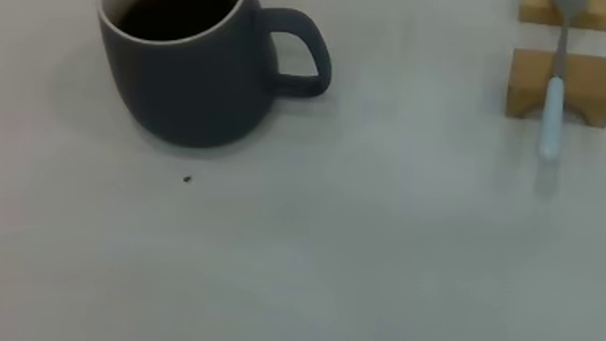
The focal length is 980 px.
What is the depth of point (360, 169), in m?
0.585
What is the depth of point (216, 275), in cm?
55.1
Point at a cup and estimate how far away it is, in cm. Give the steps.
Pixel: (190, 76)
Edge pixels: (116, 85), (261, 5)
Size in the image = sqrt((261 - 116)^2 + (85 - 5)^2) = 166 px
Physical size ≈ 9.5 cm
Distance = focal length * physical size / size in the image = 980 * 9.5 / 166 = 56.1 cm
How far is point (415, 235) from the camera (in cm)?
56.2
